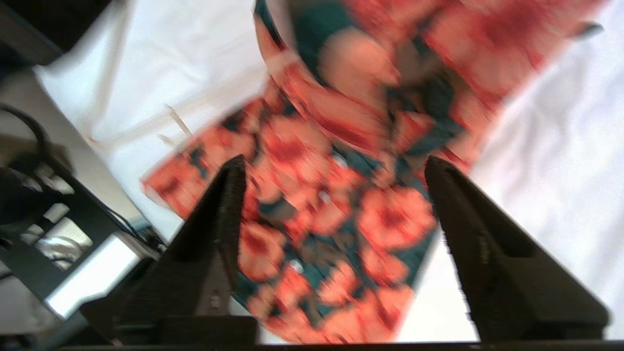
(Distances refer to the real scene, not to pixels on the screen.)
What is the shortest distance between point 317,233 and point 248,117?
203mm

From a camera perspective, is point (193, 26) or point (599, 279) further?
point (193, 26)

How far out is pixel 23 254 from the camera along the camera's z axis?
502 mm

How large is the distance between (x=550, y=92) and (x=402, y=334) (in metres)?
0.400

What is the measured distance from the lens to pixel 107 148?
1.763 ft

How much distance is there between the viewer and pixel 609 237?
404mm

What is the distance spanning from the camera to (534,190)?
426 millimetres

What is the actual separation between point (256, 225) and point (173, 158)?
0.173m

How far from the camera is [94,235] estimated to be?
0.504m

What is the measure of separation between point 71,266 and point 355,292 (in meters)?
0.451

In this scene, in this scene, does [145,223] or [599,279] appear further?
[145,223]

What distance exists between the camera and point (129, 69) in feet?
1.713

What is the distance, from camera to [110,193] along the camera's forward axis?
54.9 cm

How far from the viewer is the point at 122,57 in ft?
1.721

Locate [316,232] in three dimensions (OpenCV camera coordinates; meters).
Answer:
(0.006, 0.081, 0.457)

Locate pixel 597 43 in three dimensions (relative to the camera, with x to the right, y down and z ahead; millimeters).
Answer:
(403, -189, 430)

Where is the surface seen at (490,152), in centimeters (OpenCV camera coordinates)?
(25.3, -3.6, 43.7)

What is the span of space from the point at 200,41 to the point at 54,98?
0.888 ft

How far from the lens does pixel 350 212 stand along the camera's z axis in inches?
17.67

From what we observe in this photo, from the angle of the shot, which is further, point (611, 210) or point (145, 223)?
point (145, 223)

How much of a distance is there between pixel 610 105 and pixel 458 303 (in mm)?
341
